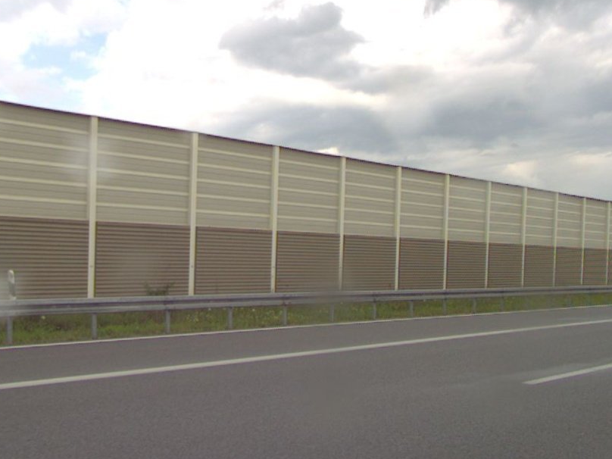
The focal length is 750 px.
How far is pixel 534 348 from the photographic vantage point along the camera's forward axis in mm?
14271

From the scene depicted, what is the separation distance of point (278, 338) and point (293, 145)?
1451 cm

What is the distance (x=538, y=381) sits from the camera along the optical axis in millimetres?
10226

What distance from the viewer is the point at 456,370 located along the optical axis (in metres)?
11.1

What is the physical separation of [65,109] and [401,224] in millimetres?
17211

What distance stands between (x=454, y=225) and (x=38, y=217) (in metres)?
22.6

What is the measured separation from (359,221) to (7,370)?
23.0 m

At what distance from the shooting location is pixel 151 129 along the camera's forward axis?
23339 millimetres

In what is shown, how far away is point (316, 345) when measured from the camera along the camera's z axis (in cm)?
1390

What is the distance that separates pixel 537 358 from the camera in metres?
12.6

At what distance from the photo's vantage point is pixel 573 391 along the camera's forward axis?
947cm

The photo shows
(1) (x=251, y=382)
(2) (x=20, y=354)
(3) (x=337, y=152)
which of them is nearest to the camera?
(1) (x=251, y=382)

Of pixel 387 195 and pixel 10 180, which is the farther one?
pixel 387 195

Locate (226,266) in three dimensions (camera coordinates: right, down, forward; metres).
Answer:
(-2.73, 1.21, 25.70)

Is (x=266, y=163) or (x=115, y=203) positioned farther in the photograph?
(x=266, y=163)

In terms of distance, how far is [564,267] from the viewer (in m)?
46.6

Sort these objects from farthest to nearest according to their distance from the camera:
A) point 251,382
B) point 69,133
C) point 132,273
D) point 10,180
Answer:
point 132,273
point 69,133
point 10,180
point 251,382

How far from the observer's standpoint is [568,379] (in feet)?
34.3

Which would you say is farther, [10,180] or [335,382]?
[10,180]

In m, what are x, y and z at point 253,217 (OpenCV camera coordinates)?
(-1.92, -0.40, 26.91)

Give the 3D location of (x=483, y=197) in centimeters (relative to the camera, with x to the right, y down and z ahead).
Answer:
(857, -149, 3951)

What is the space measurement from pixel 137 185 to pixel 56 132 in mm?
3188

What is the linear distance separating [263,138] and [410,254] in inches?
406
